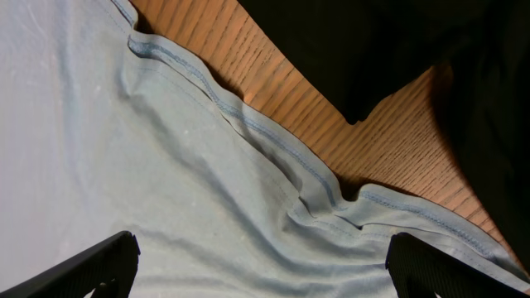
How far away from the fingertips is the grey garment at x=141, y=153?
Answer: 18.4 centimetres from the fingertips.
